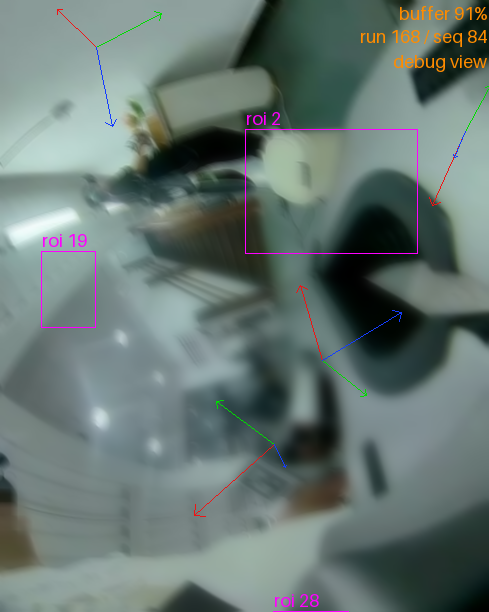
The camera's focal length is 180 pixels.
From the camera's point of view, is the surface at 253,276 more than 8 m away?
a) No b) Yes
a
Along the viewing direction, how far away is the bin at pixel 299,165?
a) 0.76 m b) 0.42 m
b
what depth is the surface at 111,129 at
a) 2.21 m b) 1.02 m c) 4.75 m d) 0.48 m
b
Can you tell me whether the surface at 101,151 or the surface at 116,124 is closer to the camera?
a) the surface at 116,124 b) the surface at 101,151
a
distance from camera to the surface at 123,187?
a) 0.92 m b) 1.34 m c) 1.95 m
a
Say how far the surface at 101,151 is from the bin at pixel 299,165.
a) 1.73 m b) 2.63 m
b
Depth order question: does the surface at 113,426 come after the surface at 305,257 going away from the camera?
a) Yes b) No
a
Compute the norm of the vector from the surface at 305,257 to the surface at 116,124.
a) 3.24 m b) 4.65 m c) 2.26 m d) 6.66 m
c
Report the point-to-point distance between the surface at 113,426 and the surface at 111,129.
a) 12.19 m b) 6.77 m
b
